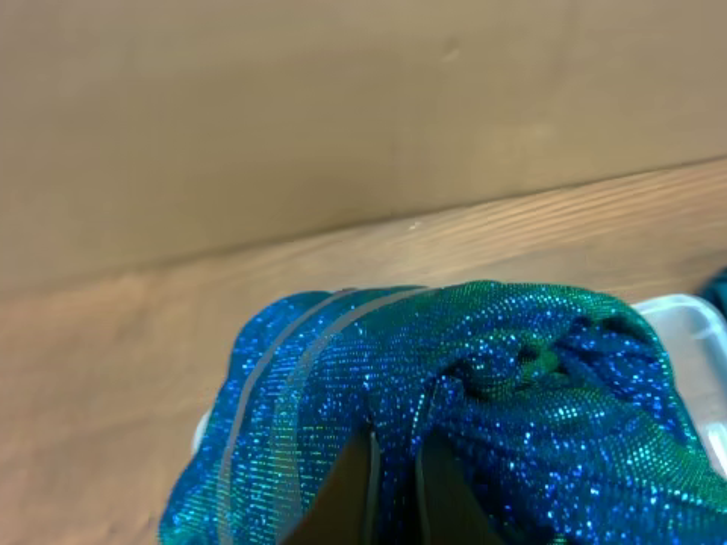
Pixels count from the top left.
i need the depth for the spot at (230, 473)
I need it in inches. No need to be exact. The spot at (230, 473) sits about 4 inches away.
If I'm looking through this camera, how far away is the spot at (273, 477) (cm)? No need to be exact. Approximately 9 centimetres.
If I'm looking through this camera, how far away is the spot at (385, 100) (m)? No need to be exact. That's 0.41 metres.
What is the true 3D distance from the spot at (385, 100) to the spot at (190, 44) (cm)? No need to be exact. ~15 centimetres
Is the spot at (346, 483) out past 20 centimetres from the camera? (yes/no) no
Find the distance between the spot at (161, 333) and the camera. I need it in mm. That's 526 millimetres.
